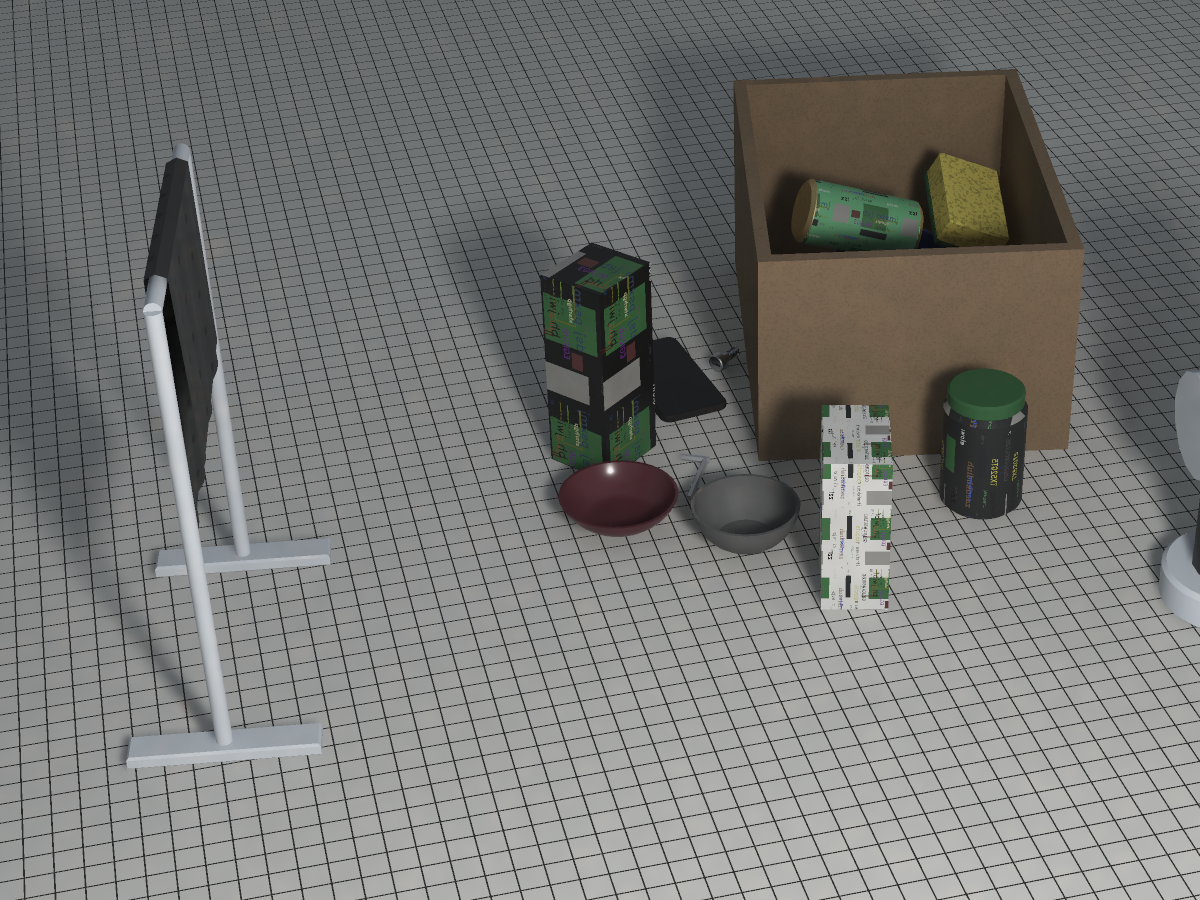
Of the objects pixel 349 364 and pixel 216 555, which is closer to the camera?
pixel 216 555

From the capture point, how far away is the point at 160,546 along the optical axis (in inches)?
86.62

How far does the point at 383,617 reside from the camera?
209.4cm

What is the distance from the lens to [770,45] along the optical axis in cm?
310.4

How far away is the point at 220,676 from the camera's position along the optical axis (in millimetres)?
1902

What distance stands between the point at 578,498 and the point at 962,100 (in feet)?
2.116

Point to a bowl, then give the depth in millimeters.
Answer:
[745, 512], 2193 millimeters

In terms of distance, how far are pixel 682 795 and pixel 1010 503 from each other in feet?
1.597

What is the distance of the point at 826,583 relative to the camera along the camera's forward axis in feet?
6.762

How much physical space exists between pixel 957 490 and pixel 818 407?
0.536 ft

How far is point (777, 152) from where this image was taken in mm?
2525

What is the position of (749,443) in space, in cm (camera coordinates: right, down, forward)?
(14.7, -0.6, 230.6)

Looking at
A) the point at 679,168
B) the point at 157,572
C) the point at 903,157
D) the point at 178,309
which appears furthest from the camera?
the point at 679,168

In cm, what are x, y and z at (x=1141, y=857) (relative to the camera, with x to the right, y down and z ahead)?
(41.6, 31.3, 180.1)

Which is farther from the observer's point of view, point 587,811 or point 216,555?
point 216,555

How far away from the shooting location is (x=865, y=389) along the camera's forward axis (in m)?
2.236

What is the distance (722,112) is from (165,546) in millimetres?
1060

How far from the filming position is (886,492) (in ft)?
6.575
